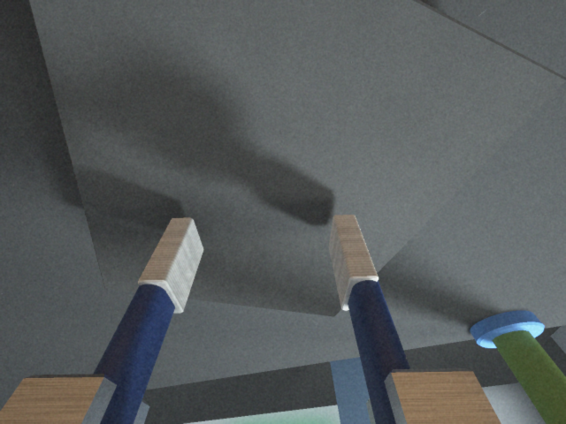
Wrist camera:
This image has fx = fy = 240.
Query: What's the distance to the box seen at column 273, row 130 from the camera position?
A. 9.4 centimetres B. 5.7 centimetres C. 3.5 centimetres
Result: A
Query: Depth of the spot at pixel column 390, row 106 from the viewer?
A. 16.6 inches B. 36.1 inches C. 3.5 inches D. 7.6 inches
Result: C
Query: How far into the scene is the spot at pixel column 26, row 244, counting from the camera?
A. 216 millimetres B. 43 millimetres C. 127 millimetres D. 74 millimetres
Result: A
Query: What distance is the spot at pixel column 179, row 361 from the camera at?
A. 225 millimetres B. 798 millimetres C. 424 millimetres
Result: C
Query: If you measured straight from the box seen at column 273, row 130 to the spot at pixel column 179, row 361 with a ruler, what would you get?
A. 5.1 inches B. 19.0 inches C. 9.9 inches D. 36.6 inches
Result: B
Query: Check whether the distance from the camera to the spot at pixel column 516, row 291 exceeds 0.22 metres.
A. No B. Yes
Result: B
